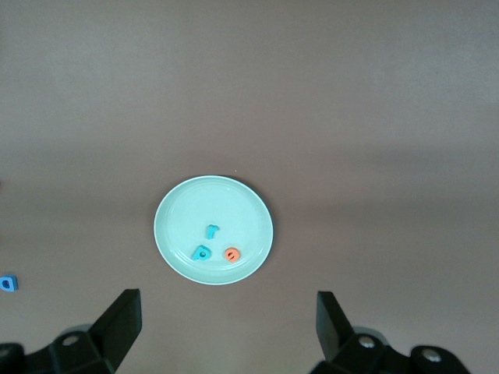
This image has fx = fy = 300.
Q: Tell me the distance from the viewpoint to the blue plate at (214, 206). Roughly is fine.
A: Approximately 504 millimetres.
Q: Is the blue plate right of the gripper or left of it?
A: It's left for the blue plate.
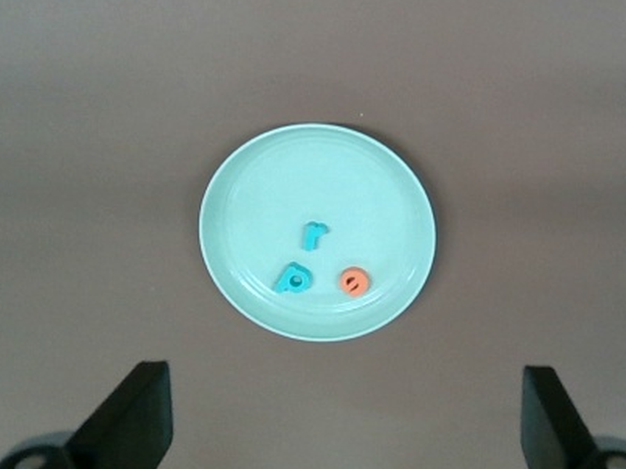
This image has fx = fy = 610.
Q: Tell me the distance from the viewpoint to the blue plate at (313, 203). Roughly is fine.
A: Approximately 512 millimetres.
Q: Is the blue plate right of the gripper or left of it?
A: It's left for the blue plate.
